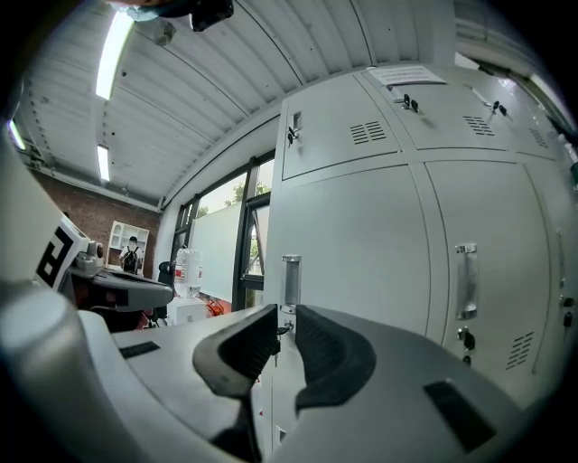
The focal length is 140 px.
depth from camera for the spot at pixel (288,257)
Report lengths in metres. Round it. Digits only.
0.25
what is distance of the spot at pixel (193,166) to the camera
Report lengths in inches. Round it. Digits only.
75
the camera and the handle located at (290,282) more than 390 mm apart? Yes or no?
no
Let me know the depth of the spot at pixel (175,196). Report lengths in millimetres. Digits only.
2543
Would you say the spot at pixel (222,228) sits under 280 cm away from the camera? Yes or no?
yes
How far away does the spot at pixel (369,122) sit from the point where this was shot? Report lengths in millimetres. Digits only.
221
